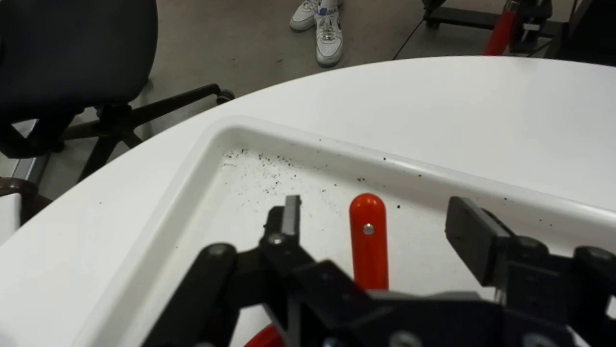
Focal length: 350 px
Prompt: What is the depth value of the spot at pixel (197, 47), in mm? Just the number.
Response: 1580

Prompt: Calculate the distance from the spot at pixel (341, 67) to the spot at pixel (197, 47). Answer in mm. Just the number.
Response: 672

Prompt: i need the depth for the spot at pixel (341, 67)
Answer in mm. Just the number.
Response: 1386

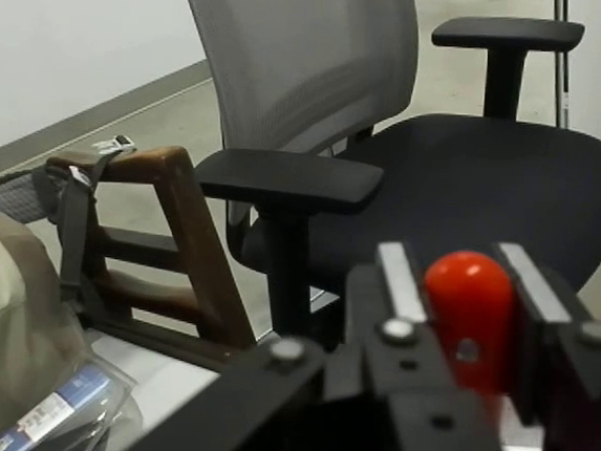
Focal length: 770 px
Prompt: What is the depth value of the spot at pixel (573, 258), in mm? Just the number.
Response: 991

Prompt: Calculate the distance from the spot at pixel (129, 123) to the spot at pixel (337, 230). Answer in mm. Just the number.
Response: 2302

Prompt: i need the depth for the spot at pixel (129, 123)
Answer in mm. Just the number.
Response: 3219

